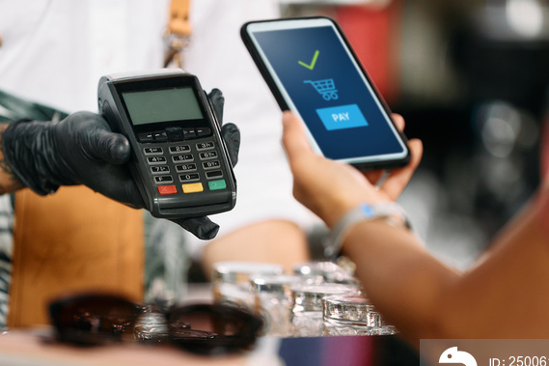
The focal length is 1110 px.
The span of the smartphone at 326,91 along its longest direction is 158 millimetres.
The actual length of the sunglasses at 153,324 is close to 148 millimetres.
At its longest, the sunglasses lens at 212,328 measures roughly 63 millimetres.
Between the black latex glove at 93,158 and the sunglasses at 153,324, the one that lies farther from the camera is the black latex glove.
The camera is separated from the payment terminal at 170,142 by 864 millimetres.
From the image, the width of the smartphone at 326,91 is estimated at 66 millimetres.
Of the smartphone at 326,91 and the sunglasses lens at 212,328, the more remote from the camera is the smartphone.
